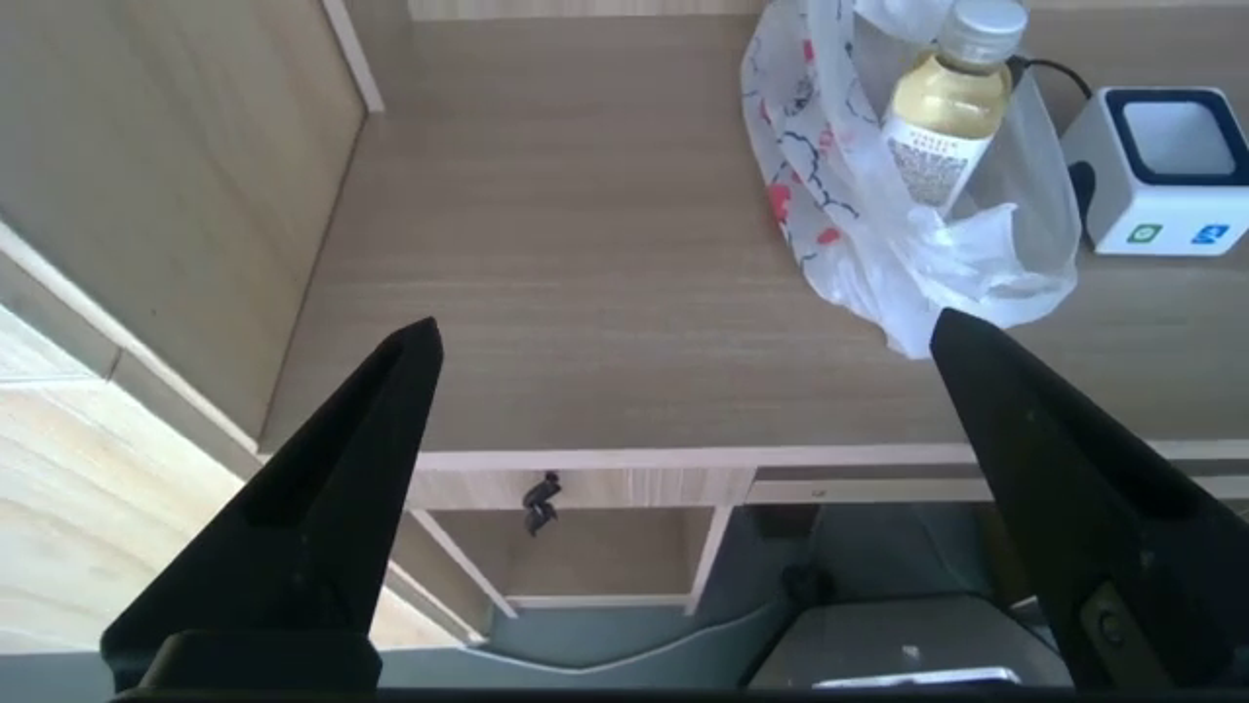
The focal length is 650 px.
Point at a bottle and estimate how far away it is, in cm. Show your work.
Position in the image: (951, 96)
Edge pixels: (909, 70), (1000, 120)
Span in the image = sqrt((1000 - 909)**2 + (120 - 70)**2) = 104 px
Physical span ~ 5.7 cm
Distance from the camera = focal length * physical span / span in the image = 650 * 5.7 / 104 = 35.6 cm
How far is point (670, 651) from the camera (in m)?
0.98
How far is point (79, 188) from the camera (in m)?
0.27
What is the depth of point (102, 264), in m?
0.28
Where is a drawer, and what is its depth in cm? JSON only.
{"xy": [596, 487], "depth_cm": 47.2}
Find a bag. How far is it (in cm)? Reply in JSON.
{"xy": [922, 247], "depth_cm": 32.9}
